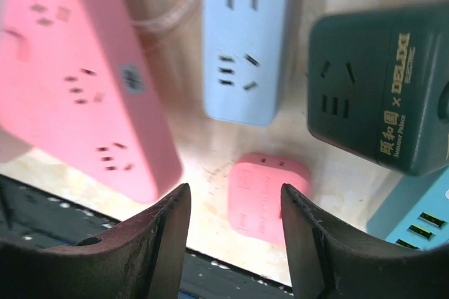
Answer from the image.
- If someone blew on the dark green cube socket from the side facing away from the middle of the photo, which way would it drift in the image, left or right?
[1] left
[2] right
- [1] left
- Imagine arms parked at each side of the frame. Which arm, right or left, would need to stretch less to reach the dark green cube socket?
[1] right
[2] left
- [1] right
